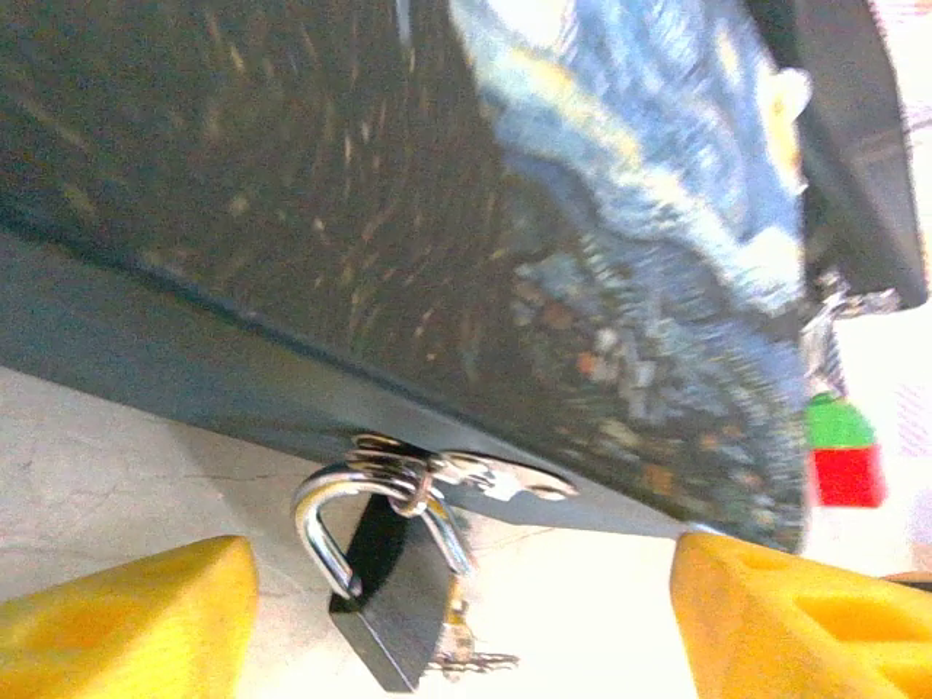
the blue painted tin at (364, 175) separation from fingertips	6.6 cm.
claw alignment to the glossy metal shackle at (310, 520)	2.5 cm left / 0.6 cm up.
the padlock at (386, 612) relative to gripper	1.4 cm left / 1.8 cm down / 0.7 cm forward.
